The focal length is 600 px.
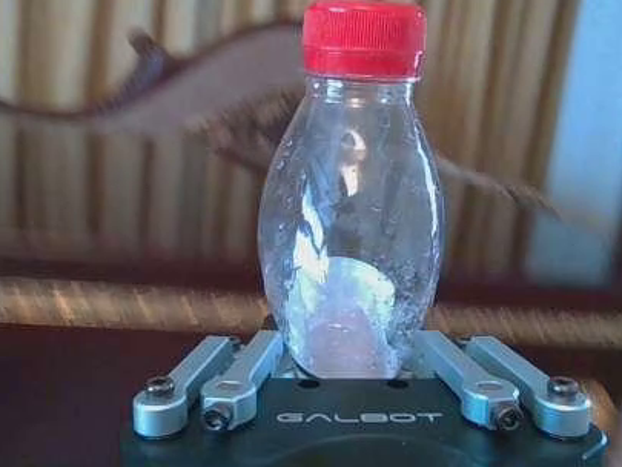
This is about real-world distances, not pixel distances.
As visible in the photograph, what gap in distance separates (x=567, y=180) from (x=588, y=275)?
194.9 centimetres

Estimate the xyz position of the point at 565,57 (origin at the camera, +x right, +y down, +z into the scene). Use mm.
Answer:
(1122, -774, 2586)

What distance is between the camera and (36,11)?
2.206 meters

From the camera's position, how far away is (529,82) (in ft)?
8.672

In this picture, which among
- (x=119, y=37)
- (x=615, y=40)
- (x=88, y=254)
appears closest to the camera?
(x=88, y=254)

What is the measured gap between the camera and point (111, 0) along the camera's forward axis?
7.369ft

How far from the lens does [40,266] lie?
336 millimetres

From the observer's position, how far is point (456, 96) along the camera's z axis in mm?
2604

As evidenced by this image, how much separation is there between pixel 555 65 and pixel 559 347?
2.546m

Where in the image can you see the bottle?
(350, 218)

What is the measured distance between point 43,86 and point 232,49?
0.914m

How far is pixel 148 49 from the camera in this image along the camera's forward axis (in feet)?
5.972

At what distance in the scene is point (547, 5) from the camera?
8.387 ft

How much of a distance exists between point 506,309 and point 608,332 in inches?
3.04

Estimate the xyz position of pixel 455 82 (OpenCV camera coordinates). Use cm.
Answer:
(63.5, -66.6, 260.1)

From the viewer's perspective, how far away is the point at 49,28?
7.356ft

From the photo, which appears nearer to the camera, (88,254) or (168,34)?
(88,254)

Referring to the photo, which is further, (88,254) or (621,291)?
(621,291)
